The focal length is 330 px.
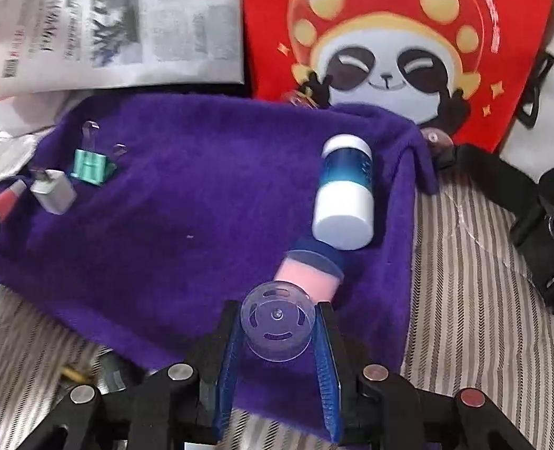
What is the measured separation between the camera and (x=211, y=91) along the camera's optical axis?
270 millimetres

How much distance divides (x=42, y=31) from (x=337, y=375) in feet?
1.221

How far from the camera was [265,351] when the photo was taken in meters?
0.107

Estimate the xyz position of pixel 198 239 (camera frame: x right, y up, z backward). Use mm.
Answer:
(-52, -9, -211)

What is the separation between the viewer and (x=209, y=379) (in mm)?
74

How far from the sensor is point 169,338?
17.1 cm

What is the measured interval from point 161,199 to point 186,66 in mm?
120

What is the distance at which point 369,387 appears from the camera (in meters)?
0.071

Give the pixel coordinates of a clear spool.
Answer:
(278, 325)

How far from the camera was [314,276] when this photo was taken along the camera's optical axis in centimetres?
17.2

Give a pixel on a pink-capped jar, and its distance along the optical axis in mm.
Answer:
(311,273), 172 mm

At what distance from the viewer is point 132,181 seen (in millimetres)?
251

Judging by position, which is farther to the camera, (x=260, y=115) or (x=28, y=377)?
(x=260, y=115)

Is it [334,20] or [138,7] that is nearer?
[334,20]

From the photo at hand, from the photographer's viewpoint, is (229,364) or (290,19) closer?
(229,364)

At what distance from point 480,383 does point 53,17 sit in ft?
1.529

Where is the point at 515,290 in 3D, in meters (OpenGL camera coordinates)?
(0.168, -0.045, -0.179)

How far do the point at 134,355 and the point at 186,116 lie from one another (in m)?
0.212

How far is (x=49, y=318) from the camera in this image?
180mm
